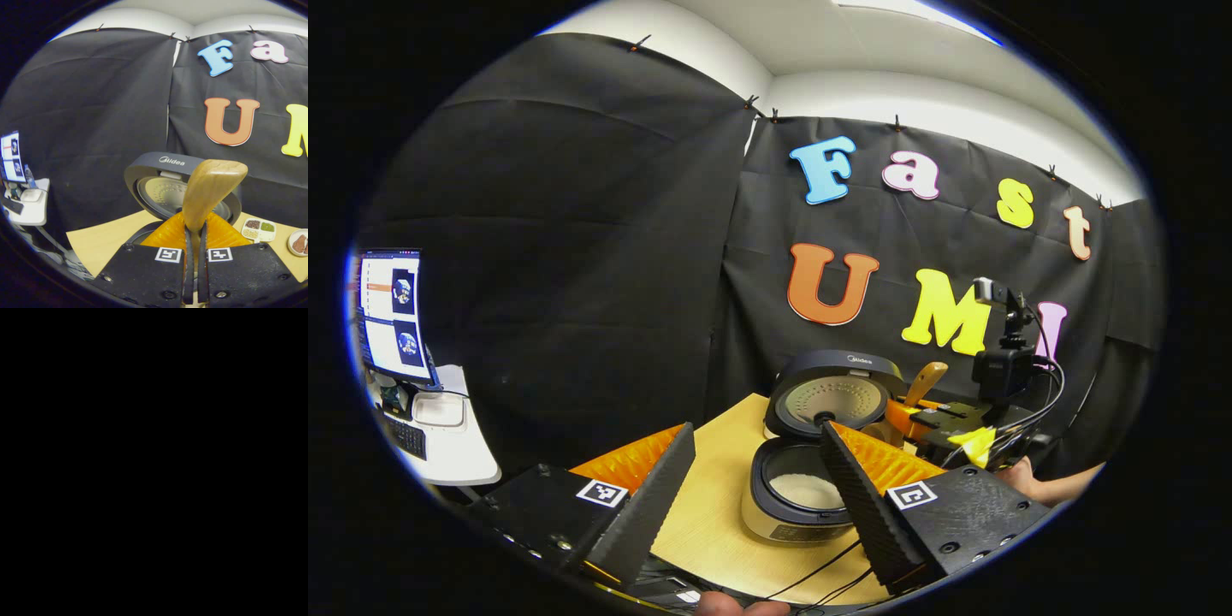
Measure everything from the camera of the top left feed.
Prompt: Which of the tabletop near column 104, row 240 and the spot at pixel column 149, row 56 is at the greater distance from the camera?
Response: Looks like the spot at pixel column 149, row 56.

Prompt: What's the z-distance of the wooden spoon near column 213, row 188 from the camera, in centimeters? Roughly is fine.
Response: The camera is 8 cm from the wooden spoon near column 213, row 188.

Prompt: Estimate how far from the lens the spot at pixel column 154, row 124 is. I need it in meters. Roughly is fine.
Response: About 0.85 m.

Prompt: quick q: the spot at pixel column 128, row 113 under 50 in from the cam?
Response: yes

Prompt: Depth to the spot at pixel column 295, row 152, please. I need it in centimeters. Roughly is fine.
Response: It's 40 cm away.

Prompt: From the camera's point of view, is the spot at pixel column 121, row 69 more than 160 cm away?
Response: no

